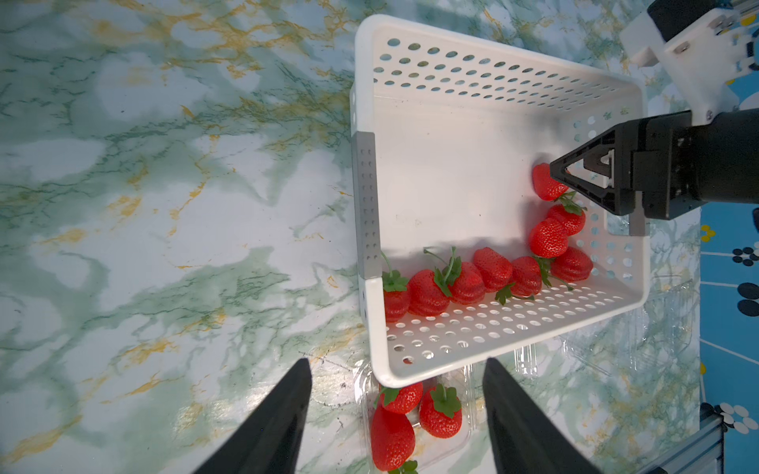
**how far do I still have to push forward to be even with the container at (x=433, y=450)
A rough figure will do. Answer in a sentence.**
Moving straight along its axis, the tool tip reaches the level of the container at (x=433, y=450) after 8 cm.

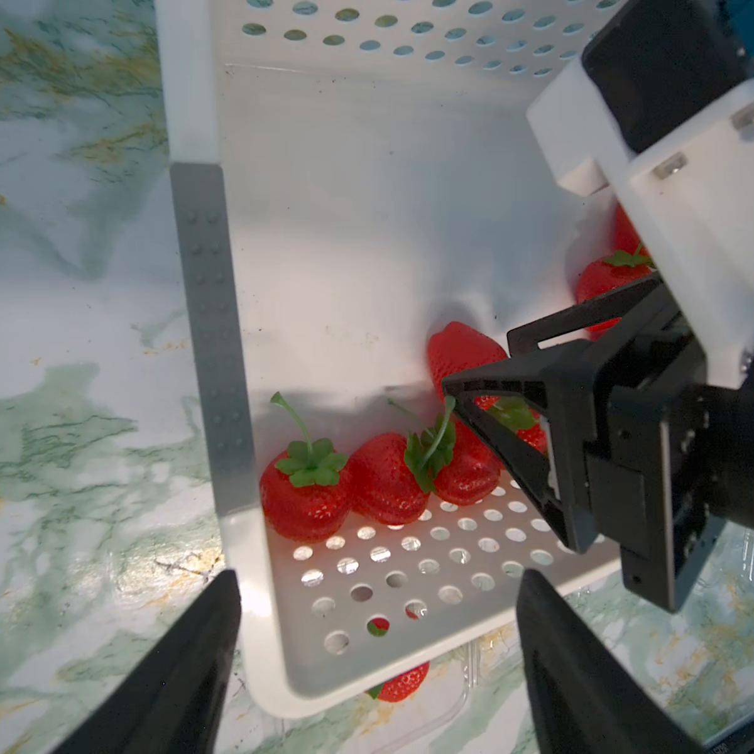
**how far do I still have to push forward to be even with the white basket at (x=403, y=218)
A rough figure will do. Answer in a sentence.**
Moving straight along its axis, the tool tip reaches the level of the white basket at (x=403, y=218) after 15 cm.

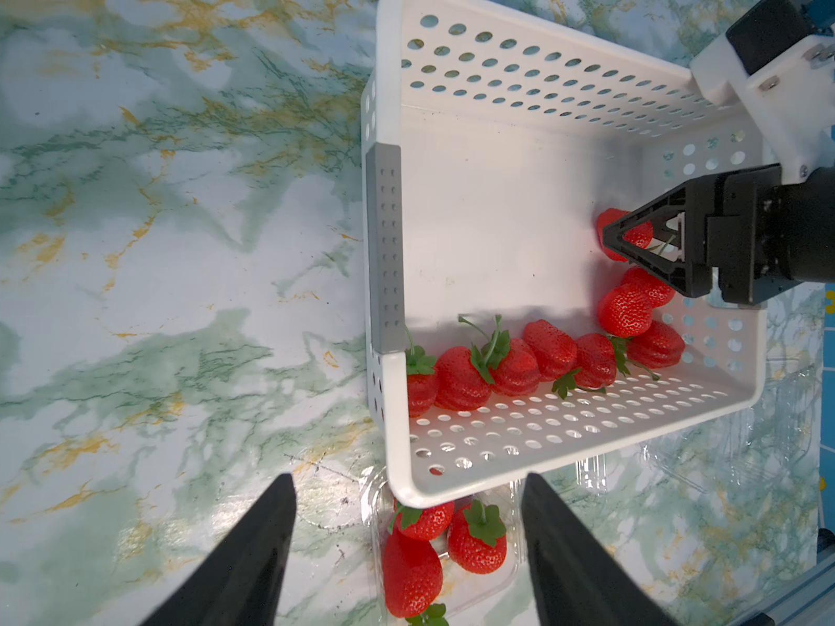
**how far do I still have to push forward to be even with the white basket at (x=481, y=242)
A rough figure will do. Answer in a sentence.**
Moving straight along its axis, the tool tip reaches the level of the white basket at (x=481, y=242) after 18 cm.

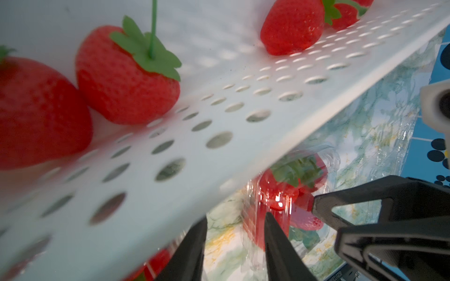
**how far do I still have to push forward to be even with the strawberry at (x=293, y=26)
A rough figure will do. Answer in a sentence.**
Moving straight along its axis, the tool tip reaches the level of the strawberry at (x=293, y=26) after 5 cm.

